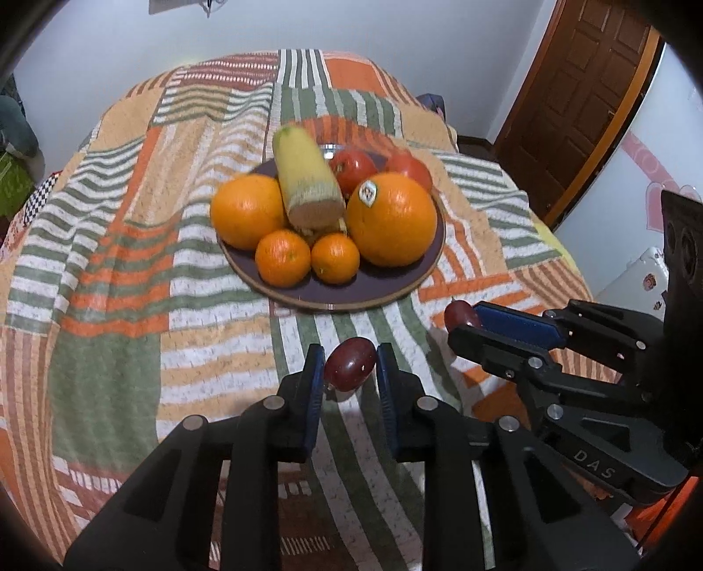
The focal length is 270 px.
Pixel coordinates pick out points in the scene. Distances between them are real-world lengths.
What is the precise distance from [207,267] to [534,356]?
212mm

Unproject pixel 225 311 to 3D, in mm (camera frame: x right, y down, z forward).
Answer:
(-84, 19, 164)

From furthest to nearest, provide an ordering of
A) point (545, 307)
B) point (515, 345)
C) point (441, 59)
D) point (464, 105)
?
point (464, 105), point (441, 59), point (545, 307), point (515, 345)

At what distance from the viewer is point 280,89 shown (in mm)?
349

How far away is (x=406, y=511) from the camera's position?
101mm

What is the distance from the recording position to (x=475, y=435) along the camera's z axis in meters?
0.065

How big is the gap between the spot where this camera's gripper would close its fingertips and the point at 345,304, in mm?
48

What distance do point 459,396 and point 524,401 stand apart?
6.7cm

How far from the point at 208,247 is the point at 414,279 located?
0.522ft

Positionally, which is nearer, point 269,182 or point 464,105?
point 269,182

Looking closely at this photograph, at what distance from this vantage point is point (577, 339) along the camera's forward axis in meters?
0.108

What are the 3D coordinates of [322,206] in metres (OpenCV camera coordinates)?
(-0.018, -0.046, 0.156)

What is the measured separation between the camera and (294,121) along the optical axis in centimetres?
31.9

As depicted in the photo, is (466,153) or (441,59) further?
(466,153)

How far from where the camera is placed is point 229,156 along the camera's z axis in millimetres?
240

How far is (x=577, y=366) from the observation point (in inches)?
7.22

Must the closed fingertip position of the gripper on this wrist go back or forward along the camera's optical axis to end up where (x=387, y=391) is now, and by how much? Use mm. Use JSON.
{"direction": "back", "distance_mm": 44}

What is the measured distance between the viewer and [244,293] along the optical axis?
17.5 cm

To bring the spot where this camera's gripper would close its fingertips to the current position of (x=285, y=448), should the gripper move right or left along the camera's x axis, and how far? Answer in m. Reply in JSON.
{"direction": "left", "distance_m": 0.019}

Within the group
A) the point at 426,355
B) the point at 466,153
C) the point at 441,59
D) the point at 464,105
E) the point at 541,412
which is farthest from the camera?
the point at 466,153

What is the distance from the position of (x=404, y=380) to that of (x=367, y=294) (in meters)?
0.097

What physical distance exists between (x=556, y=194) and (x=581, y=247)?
80.3cm

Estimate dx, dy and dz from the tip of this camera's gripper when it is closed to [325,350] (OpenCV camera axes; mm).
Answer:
(-16, 6, 31)

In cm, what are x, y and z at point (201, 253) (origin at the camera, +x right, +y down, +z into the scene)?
(-11.6, -2.3, 18.3)

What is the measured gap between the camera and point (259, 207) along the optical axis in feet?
0.555

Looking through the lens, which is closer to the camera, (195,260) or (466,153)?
(195,260)

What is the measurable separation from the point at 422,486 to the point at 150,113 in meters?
0.523
